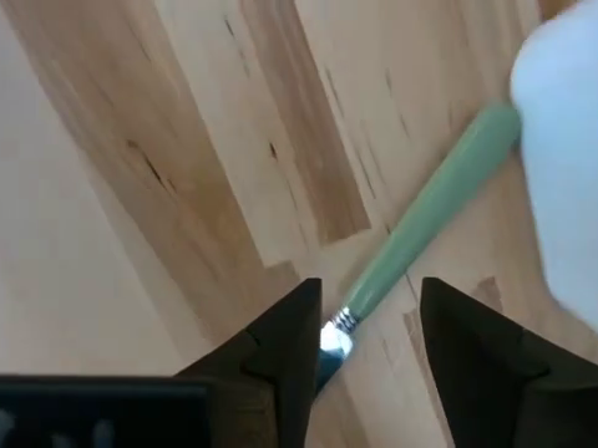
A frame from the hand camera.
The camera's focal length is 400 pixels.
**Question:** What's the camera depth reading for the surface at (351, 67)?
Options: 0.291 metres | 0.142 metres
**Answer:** 0.142 metres

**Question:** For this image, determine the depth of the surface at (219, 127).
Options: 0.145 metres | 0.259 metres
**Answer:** 0.145 metres

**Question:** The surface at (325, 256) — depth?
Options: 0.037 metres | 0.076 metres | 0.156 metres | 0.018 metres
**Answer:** 0.156 metres

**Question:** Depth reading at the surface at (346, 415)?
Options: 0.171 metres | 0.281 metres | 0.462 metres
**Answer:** 0.171 metres

